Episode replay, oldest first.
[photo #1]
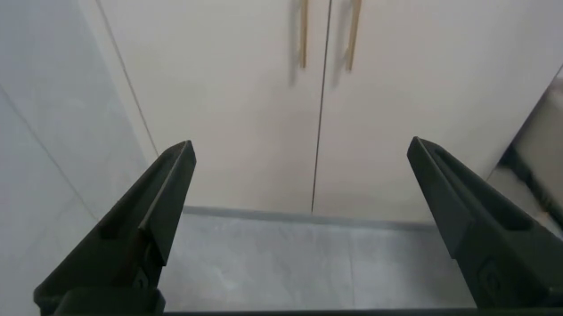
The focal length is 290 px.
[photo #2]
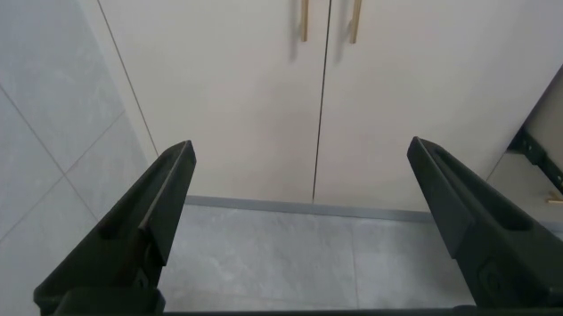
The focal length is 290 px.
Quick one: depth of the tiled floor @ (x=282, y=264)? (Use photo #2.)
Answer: The tiled floor @ (x=282, y=264) sits about 30.2 inches away.
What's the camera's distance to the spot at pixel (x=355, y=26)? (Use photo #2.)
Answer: The depth is 18.0 inches.
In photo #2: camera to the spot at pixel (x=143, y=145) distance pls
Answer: Its depth is about 27.3 inches.
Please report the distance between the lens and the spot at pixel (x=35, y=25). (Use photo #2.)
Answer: I'd estimate 16.7 inches.
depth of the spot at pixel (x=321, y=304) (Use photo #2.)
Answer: 27.2 inches or so.
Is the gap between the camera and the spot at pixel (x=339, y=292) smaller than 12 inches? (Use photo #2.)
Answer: No.
